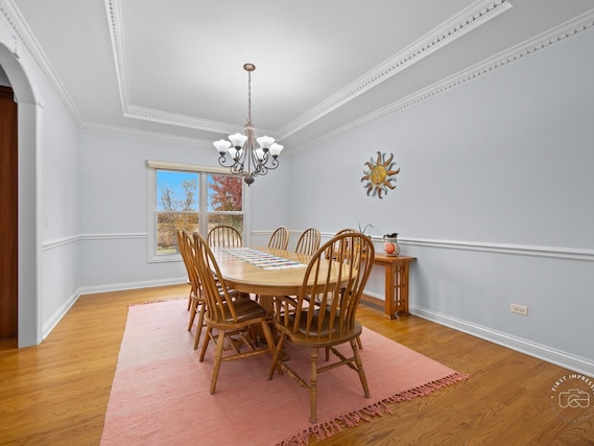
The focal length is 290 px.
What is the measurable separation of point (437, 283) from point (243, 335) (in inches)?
83.1

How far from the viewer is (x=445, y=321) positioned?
117 inches

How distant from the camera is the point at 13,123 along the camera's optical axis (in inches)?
95.1

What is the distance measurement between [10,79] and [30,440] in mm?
2522

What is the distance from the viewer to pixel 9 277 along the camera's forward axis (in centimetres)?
242

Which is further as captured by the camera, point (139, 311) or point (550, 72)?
point (139, 311)

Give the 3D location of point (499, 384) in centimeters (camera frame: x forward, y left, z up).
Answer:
(193, -132, -106)

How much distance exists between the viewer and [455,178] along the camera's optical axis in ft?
9.58

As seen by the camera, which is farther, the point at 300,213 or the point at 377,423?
the point at 300,213

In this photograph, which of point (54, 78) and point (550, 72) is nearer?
point (550, 72)

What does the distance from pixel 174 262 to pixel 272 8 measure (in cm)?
384

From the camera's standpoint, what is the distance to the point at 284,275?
1904 mm

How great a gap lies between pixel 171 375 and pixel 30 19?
8.89 ft

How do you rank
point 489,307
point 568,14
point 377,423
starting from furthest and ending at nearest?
point 489,307 → point 568,14 → point 377,423

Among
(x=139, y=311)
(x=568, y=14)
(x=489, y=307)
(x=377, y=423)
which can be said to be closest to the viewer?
(x=377, y=423)

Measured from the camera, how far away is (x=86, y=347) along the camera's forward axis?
7.66 ft

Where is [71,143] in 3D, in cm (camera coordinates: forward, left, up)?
(350, 284, 100)

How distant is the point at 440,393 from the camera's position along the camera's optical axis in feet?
5.95

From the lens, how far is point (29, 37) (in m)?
2.14

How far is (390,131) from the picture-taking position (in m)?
3.58

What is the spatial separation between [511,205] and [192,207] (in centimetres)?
428

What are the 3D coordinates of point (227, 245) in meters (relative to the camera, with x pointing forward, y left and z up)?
(3.93, 0.97, -0.32)

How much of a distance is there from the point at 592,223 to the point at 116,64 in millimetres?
4010
